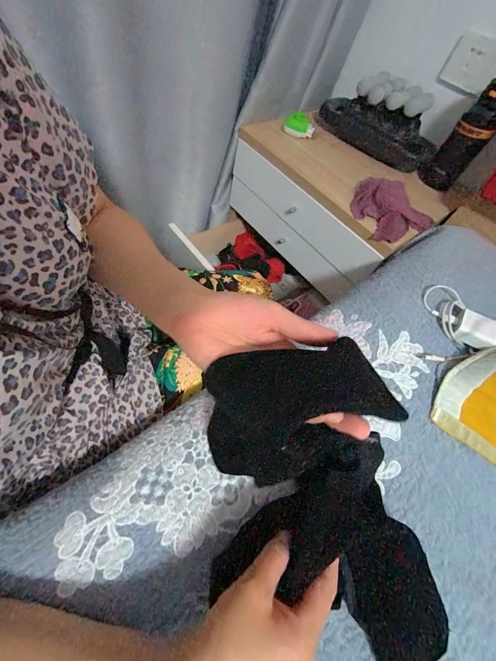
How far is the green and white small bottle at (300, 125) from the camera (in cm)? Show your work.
Endpoints: (282, 128), (315, 128)
Real span ≈ 7.0 cm
Span in pixels = 315 - 282 = 33 px
Focal length ≈ 290 px
Distance = focal length · real span / span in pixels = 290 · 7.0 / 33 = 61.5 cm
